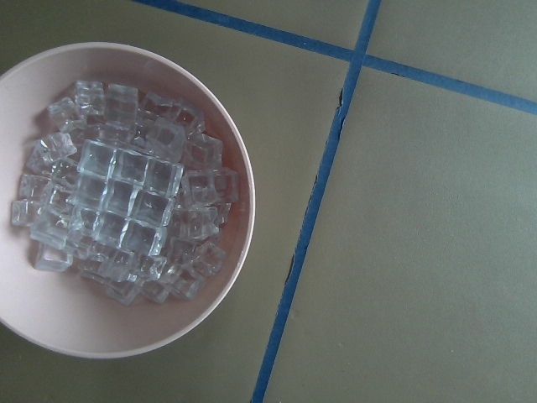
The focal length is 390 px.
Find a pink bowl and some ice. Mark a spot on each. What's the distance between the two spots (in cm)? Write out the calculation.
Pink bowl: pixel (60, 311), depth ≈ 28.6 cm
Ice: pixel (51, 259), depth ≈ 29.7 cm
Difference in the image plane ≈ 3.8 cm
Depth difference = 29.7 - 28.6 = 1.1 cm
Distance = √(difference in the image plane² + depth difference²) = √(3.8² + 1.1²) = 4.0 cm
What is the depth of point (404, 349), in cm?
33.9
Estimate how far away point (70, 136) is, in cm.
29.3
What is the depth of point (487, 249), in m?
0.334
